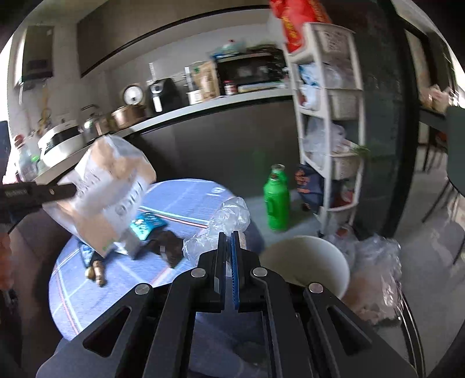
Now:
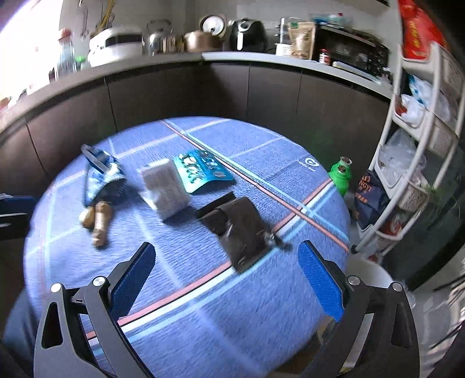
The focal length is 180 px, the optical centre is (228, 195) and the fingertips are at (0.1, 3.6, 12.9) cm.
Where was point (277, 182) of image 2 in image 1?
[194, 214]
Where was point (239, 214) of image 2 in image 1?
[166, 239]
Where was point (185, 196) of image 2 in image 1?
[139, 241]
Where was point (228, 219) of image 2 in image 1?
[160, 243]
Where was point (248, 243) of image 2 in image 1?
[174, 252]
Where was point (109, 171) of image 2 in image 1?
[93, 244]
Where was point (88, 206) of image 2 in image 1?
[88, 267]
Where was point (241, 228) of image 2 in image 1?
[168, 246]
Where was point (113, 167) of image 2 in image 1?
[94, 240]
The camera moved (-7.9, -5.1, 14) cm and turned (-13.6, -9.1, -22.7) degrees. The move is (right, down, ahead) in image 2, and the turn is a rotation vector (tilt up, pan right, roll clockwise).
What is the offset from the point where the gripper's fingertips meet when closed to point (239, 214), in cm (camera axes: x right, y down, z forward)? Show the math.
In image 1: (166, 239)
Lens distortion: too large to triangulate
Depth by eye ≈ 17.5 cm
Right of the camera = (x - centre x) * depth / focal length = (239 - 228) * 17.5 / 180 = 1.1 cm
Down from the camera = (y - centre y) * depth / focal length = (214 - 195) * 17.5 / 180 = 1.8 cm
Offset = (right, down, depth) - fingertips = (1.1, 1.8, 17.5) - (0.1, 3.6, 12.9) = (1.0, -1.8, 4.6) cm
Between the fingers? no
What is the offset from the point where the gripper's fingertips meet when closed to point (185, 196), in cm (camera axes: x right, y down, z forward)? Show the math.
In image 1: (139, 241)
Lens distortion: too large to triangulate
Depth by eye ≈ 19.9 cm
Right of the camera = (x - centre x) * depth / focal length = (185 - 228) * 19.9 / 180 = -4.8 cm
Down from the camera = (y - centre y) * depth / focal length = (196 - 195) * 19.9 / 180 = 0.1 cm
Offset = (right, down, depth) - fingertips = (-4.8, 0.1, 19.9) - (0.1, 3.6, 12.9) = (-4.9, -3.5, 7.0) cm
Between the fingers? no
